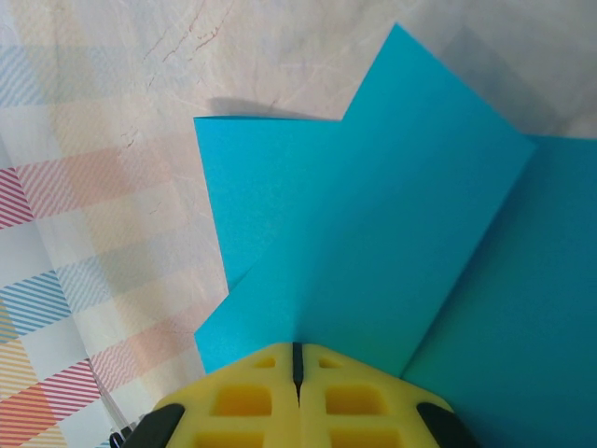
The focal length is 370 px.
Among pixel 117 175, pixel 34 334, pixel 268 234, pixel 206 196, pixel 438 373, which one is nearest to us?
pixel 438 373

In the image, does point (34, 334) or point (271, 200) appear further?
point (34, 334)

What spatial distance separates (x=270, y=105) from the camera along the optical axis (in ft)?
0.242

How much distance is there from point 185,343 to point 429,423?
0.450 ft

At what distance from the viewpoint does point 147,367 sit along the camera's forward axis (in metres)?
0.255

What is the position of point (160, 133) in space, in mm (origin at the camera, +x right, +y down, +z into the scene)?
(-42, -29, 116)

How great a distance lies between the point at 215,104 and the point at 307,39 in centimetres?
3.4

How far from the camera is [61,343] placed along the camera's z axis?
0.569 m

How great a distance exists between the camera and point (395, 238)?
0.061 metres

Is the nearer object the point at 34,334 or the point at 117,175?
the point at 117,175

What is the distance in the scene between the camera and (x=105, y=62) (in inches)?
5.18

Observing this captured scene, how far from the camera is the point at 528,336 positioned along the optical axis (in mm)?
50

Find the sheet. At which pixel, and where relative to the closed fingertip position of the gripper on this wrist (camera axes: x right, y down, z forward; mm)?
(373, 243), offset (12, -32, -28)

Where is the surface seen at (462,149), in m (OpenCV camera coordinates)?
(0.022, -0.010, 0.048)

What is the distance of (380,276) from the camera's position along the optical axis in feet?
0.216

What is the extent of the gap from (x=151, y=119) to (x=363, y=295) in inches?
3.54

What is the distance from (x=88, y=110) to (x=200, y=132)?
0.364 feet

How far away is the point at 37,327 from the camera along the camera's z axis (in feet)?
1.853
